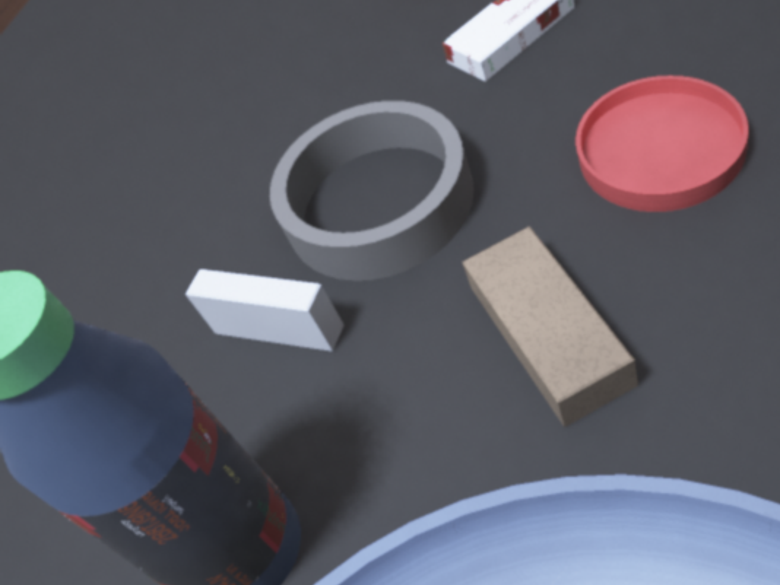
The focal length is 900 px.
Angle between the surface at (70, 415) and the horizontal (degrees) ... 68
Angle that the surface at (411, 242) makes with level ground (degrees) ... 90
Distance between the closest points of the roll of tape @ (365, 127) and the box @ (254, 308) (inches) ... 0.9
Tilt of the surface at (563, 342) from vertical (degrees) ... 90
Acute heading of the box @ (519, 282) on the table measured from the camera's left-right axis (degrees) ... 67
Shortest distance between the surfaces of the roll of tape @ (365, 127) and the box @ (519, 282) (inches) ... 1.1
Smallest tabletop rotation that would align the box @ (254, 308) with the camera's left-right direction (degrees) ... 20
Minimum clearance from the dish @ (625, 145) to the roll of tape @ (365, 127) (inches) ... 2.0
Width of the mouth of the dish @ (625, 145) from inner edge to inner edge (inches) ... 2.8
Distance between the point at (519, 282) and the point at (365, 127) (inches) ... 5.2
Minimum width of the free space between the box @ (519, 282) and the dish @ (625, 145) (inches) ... 1.6
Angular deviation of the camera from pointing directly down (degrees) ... 41
